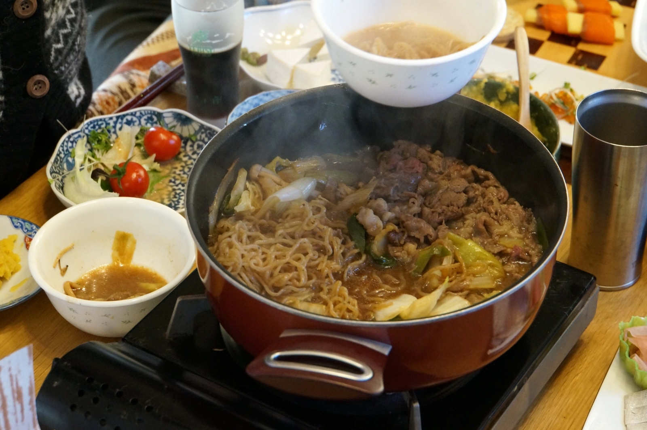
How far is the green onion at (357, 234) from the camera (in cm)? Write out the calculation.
Edges: (347, 221), (365, 248)
Physical size: about 2.4 cm
Apparent size = sqrt((365 - 347)^2 + (248 - 221)^2) = 32 px
Focal length: about 1530 px
Distance = focal length * physical size / apparent size = 1530 * 2.4 / 32 = 114.8 cm
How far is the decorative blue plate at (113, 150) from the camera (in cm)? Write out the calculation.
Edges: (46, 176), (219, 129)
Physical size: about 15.6 cm
Apparent size = sqrt((219 - 46)^2 + (176 - 129)^2) = 179 px
Distance = focal length * physical size / apparent size = 1530 * 15.6 / 179 = 133.3 cm
